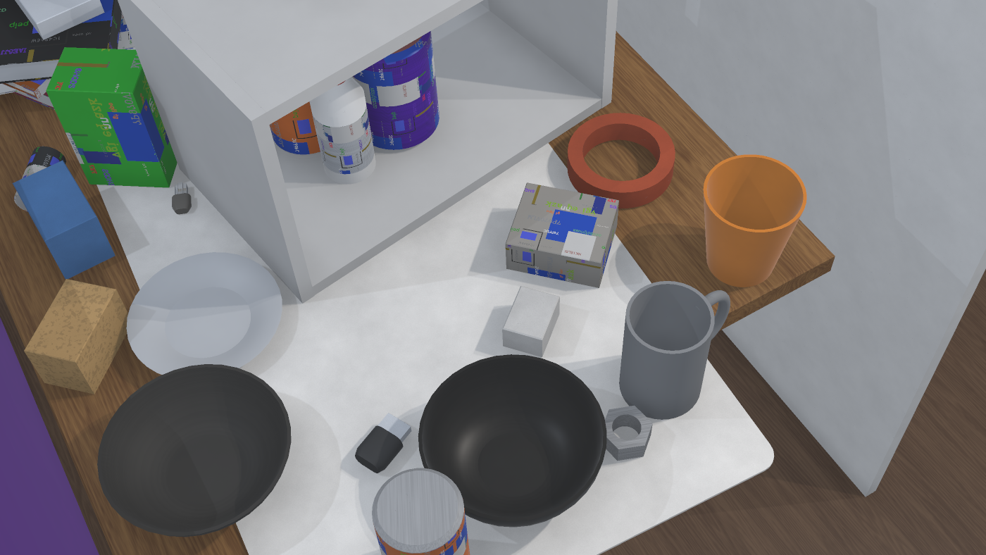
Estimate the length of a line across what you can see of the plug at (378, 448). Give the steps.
Actual span ≈ 5.0 cm
Edges: (364, 466), (401, 420)
Span in pixels = √((401 - 364)² + (466 - 420)²) = 59 px
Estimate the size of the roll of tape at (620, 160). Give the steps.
Actual span ≈ 10.3 cm
Edges: (568, 155), (673, 165)
Span in pixels = √((673 - 568)² + (165 - 155)²) = 105 px
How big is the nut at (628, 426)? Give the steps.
Actual span ≈ 4.4 cm
Edges: (628, 406), (629, 458)
Span in pixels = √((629 - 628)² + (458 - 406)²) = 52 px
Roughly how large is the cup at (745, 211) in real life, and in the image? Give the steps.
Actual span ≈ 11.8 cm
Edges: (713, 274), (773, 158)
Span in pixels = √((773 - 713)² + (274 - 158)²) = 131 px
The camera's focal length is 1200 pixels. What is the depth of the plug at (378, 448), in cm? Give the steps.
Distance = focal length · actual span / span in pixels = 1200 · 5.0 / 59 = 101.7 cm
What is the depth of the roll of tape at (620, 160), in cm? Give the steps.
Distance = focal length · actual span / span in pixels = 1200 · 10.3 / 105 = 117.7 cm
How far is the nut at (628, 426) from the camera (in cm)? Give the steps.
Distance = focal length · actual span / span in pixels = 1200 · 4.4 / 52 = 101.5 cm
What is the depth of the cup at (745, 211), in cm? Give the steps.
Distance = focal length · actual span / span in pixels = 1200 · 11.8 / 131 = 108.1 cm
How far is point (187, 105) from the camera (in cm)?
105.1
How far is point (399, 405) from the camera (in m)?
1.05
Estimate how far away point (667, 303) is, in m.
1.01
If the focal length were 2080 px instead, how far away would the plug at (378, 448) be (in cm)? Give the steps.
Distance = focal length · actual span / span in pixels = 2080 · 5.0 / 59 = 176.3 cm
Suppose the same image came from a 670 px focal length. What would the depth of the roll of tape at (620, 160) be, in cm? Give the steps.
Distance = focal length · actual span / span in pixels = 670 · 10.3 / 105 = 65.7 cm
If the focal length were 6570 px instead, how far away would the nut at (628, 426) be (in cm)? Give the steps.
Distance = focal length · actual span / span in pixels = 6570 · 4.4 / 52 = 555.9 cm
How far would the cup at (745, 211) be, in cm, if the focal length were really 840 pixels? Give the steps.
Distance = focal length · actual span / span in pixels = 840 · 11.8 / 131 = 75.7 cm
